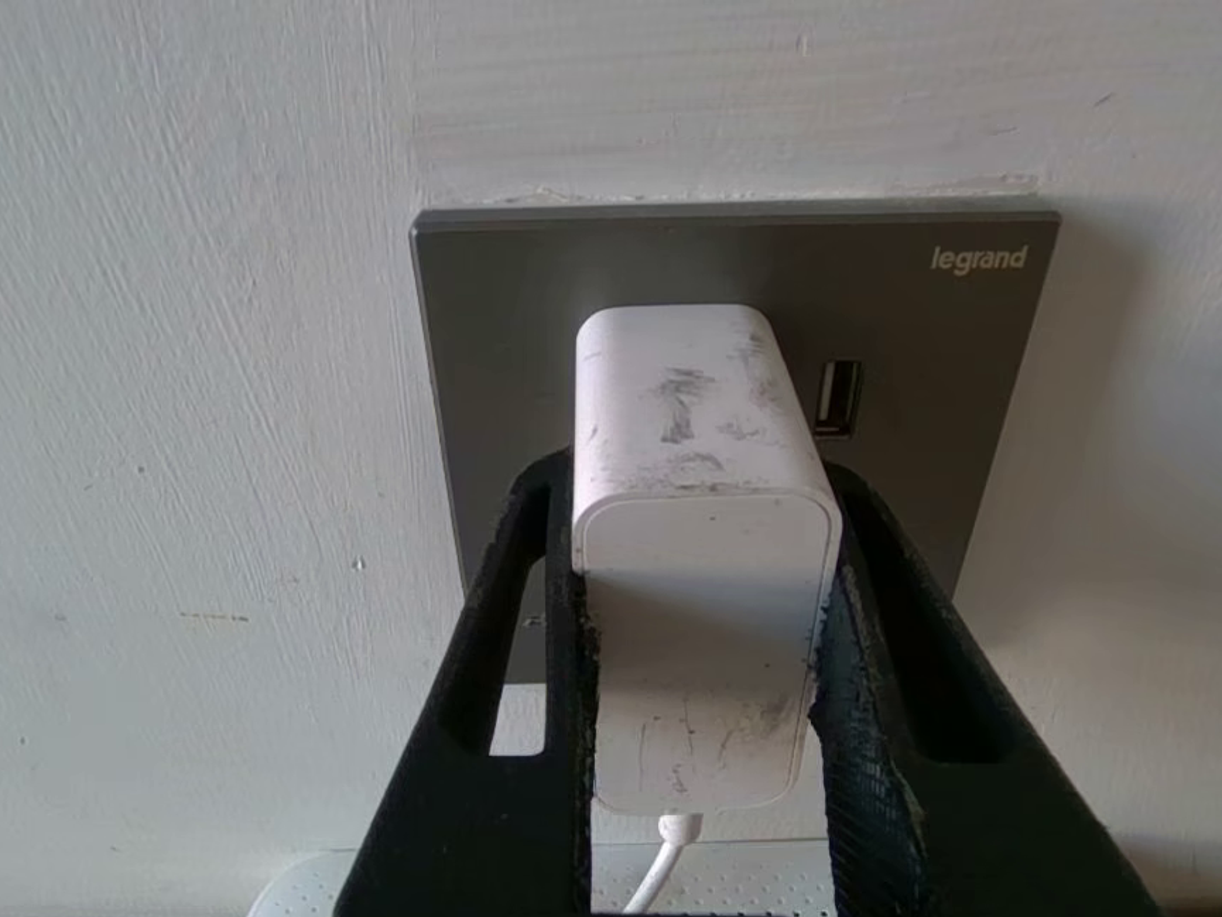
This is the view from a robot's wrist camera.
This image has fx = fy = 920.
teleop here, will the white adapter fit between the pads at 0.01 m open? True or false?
False.
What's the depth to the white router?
Maybe 0.210 m.
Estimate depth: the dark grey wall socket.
Roughly 0.137 m from the viewpoint.
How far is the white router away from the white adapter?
0.133 m
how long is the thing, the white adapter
Maybe 0.072 m.
